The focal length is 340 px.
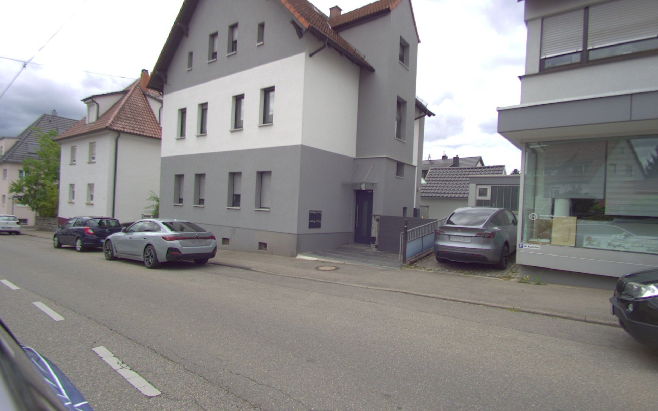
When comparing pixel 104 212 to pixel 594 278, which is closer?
pixel 594 278

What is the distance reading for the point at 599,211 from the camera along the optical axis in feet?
40.3

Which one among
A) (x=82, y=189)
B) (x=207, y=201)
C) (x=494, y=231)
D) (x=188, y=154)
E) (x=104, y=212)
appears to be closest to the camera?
(x=494, y=231)

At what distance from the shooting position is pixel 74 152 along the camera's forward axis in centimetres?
2702

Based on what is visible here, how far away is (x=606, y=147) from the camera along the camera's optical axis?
7647mm

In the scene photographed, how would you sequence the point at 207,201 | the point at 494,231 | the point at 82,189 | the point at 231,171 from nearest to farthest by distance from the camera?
1. the point at 494,231
2. the point at 231,171
3. the point at 207,201
4. the point at 82,189

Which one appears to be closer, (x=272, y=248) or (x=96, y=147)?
(x=272, y=248)

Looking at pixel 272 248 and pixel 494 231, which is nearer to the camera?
pixel 494 231

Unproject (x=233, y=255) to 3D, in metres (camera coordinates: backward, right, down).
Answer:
(-13.47, -3.55, 1.95)

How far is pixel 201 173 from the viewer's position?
52.2 ft

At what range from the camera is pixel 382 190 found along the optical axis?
14224 millimetres

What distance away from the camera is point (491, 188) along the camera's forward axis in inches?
571

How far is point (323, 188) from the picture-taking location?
1336 centimetres

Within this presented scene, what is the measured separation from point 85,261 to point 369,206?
1060cm

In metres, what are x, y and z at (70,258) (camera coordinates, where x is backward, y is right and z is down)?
(-12.09, -8.97, 1.86)

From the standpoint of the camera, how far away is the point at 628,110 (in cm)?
632

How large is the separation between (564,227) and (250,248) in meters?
10.4

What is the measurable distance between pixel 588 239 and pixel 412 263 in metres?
4.31

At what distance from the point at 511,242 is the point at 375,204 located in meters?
5.62

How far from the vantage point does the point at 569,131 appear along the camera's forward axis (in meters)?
7.43

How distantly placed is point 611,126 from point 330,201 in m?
8.93

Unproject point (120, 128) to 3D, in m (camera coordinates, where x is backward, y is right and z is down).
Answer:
(-23.04, -13.70, -4.99)

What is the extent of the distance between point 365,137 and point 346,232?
4.12m
